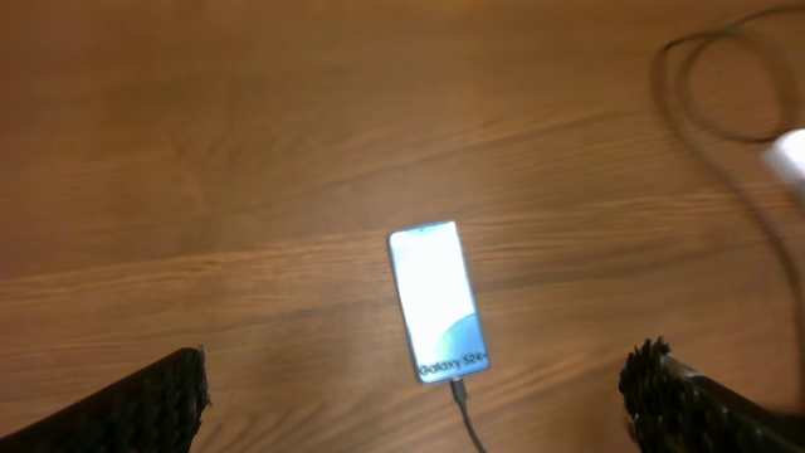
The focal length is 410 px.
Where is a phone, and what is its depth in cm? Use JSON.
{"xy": [437, 302], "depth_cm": 42.4}
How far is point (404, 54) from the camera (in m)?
0.505
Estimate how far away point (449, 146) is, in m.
0.480
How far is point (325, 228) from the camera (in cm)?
43.6
